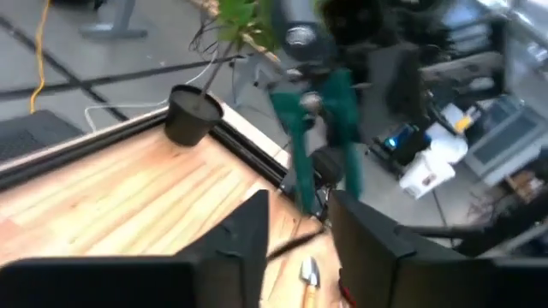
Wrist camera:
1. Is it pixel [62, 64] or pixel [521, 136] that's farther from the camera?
Pixel [521, 136].
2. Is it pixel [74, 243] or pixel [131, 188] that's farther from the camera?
Pixel [131, 188].
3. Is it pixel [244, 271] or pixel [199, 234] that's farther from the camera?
Pixel [199, 234].
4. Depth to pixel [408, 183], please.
379.6 centimeters.
